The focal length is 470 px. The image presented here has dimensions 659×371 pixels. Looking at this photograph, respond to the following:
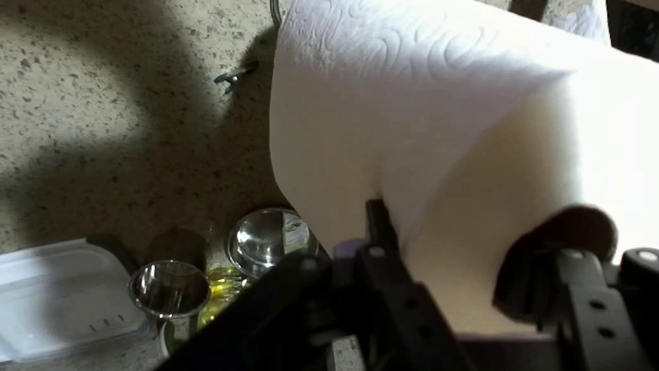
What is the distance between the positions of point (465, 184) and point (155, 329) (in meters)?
0.752

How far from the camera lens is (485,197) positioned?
12.2 centimetres

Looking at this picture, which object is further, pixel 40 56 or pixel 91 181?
pixel 91 181

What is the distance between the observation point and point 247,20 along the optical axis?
543mm

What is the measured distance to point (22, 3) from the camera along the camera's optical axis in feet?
1.667

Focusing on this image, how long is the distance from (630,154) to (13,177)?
2.272 ft

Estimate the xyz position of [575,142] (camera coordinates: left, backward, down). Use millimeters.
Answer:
(-62, -116, -11)

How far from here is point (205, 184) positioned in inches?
25.69

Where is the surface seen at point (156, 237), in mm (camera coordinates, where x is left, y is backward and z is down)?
(252, -691, 75)

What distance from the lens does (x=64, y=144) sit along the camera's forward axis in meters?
0.596

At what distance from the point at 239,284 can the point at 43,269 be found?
0.279 m

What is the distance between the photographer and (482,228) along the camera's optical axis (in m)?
0.127

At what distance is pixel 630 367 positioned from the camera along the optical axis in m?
0.076

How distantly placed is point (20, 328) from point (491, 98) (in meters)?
0.842

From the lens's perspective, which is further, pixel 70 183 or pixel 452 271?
pixel 70 183

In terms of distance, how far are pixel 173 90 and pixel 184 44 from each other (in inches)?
2.33

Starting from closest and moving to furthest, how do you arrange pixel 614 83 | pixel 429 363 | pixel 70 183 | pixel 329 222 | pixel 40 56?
1. pixel 429 363
2. pixel 614 83
3. pixel 329 222
4. pixel 40 56
5. pixel 70 183

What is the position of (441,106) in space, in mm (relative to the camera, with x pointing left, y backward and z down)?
(-32, -131, -22)

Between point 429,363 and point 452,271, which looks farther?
point 452,271

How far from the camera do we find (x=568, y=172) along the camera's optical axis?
0.120 meters

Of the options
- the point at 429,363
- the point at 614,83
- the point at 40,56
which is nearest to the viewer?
the point at 429,363

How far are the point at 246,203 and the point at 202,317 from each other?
174mm

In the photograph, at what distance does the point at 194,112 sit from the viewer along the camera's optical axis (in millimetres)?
594
